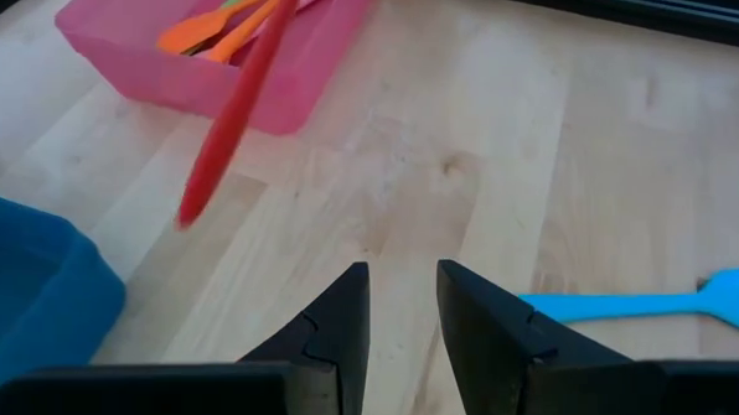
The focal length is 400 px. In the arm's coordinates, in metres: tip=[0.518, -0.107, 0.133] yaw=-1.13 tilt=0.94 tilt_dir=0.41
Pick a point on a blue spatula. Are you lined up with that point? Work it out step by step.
Blue spatula: pixel (724, 300)
Going straight down, the gripper lands at: (371, 374)
Gap right in the picture ≈ 0.207 m
Gap up in the picture ≈ 0.038 m
Picture right, in the arm's axes = (cos(yaw), sin(yaw)) = (cos(-1.13), sin(-1.13)) = (0.427, -0.904)
Picture up, in the arm's axes = (-sin(yaw), cos(yaw)) = (0.904, 0.427)
Move = gap right * picture right + gap up * picture up = 0.207 * (0.427, -0.904) + 0.038 * (0.904, 0.427) = (0.123, -0.171) m
Target = tip + move = (0.518, -0.107) + (0.123, -0.171) = (0.641, -0.278) m
Length of the move = sqrt(0.123^2 + (-0.171)^2) = 0.211 m
Lined up (within 0.02 m)? 0.211 >= 0.02, so no
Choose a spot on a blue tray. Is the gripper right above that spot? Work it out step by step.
Blue tray: pixel (44, 291)
Going straight down, the gripper lands at: (371, 374)
Gap right in the picture ≈ -0.150 m
Gap up in the picture ≈ 0.021 m
Picture right, in the arm's axes = (cos(yaw), sin(yaw)) = (cos(-1.13), sin(-1.13)) = (0.427, -0.904)
Picture up, in the arm's axes = (-sin(yaw), cos(yaw)) = (0.904, 0.427)
Move = gap right * picture right + gap up * picture up = -0.150 * (0.427, -0.904) + 0.021 * (0.904, 0.427) = (-0.045, 0.145) m
Target = tip + move = (0.518, -0.107) + (-0.045, 0.145) = (0.473, 0.038) m
Length of the move = sqrt((-0.045)^2 + 0.145^2) = 0.152 m
Lined up (within 0.02 m)? 0.152 >= 0.02, so no
